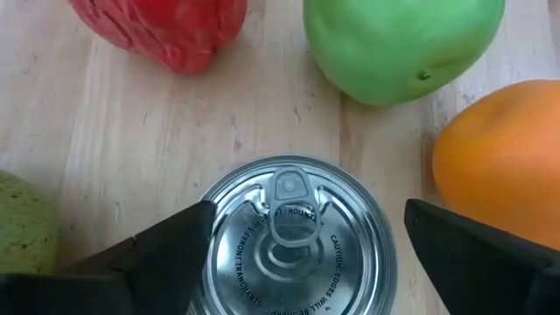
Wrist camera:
What's the depth to the pear? -> 93 mm
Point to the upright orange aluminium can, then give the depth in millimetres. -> not in view
Range to the point at (274, 57)? -> 152 mm
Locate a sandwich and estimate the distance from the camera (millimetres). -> sandwich not found
Give the pixel coordinates of the green apple. -> (402, 44)
Given 70 mm, is the small silver can near (289, 241) nearer the camera than that? (yes/no) -> no
Camera distance of the red pepper? -> 99 mm
